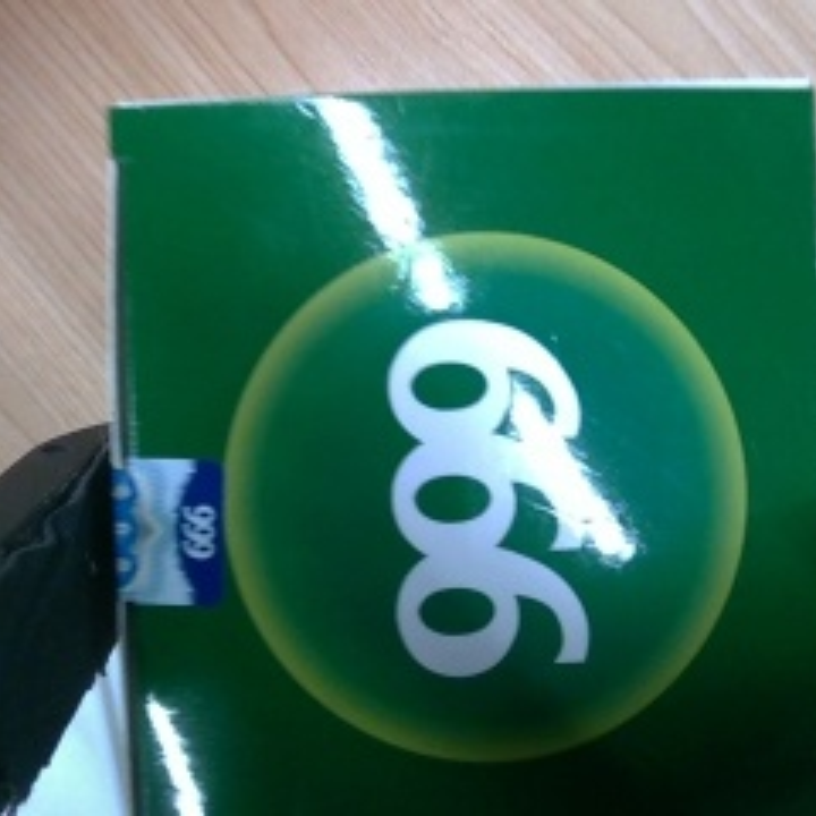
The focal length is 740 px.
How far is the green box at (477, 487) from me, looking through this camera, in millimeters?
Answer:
78 millimeters.
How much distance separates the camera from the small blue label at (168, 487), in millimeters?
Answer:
79 millimeters.
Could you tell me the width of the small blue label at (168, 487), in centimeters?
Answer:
1.1 centimeters.
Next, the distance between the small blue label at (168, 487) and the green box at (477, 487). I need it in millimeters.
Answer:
33 millimeters.
